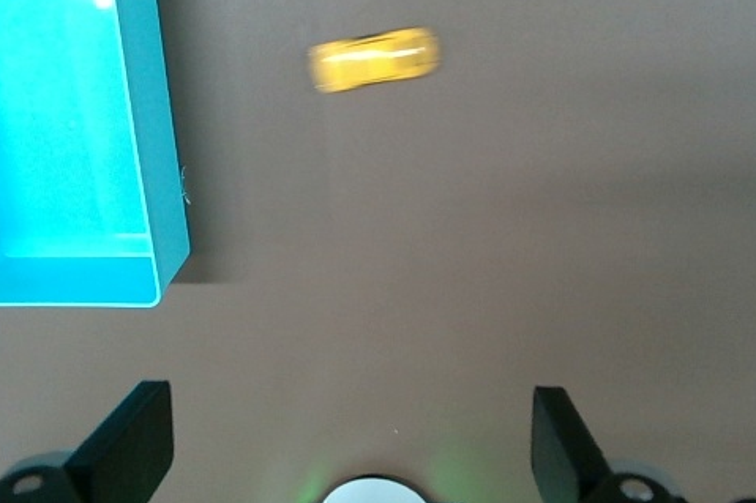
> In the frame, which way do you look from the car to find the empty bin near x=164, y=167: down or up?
Down
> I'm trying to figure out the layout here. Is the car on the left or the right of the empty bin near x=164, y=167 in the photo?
Right
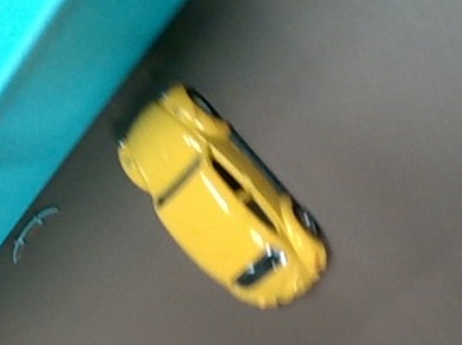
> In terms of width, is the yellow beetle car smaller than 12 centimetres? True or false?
True
